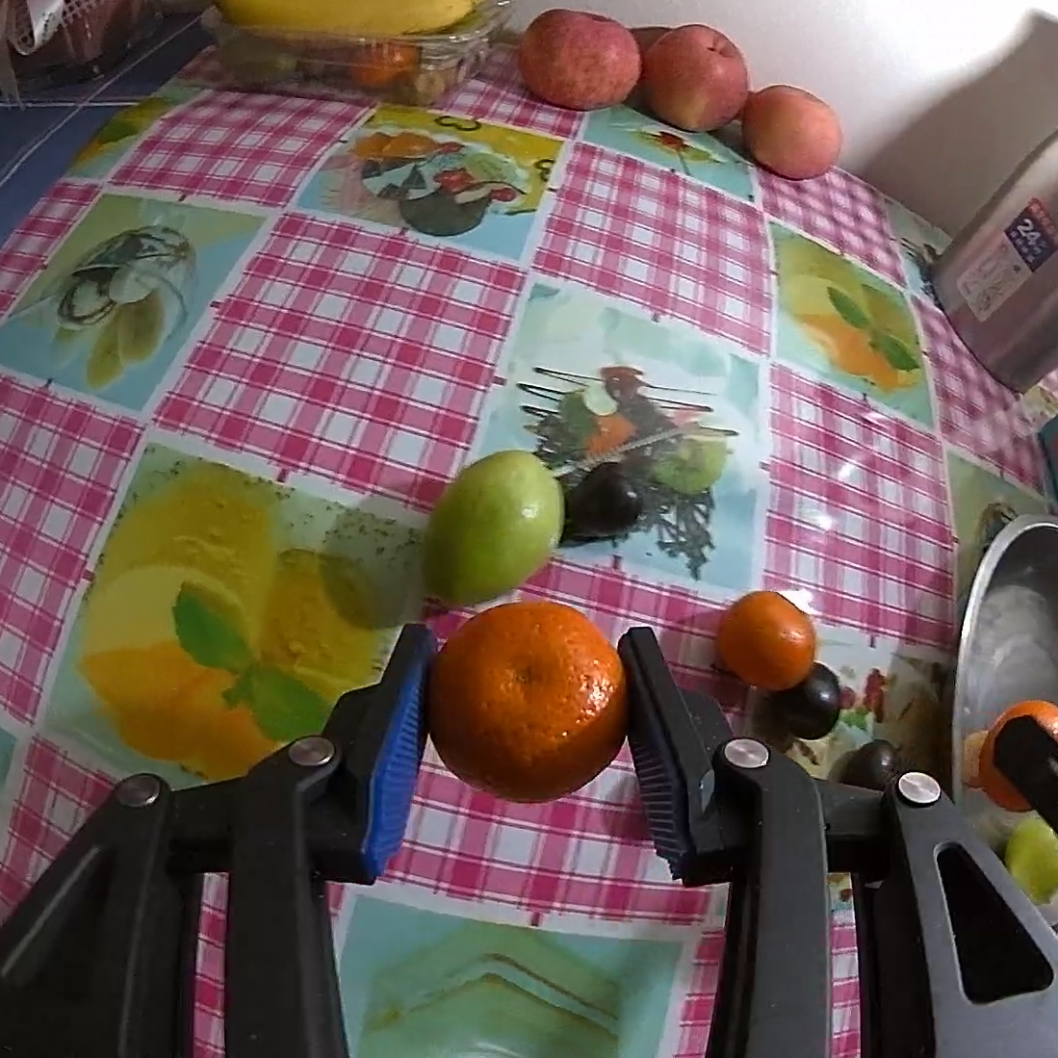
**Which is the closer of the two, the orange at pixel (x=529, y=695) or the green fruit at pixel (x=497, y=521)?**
The orange.

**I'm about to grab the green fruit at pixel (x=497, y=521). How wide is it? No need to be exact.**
4cm.

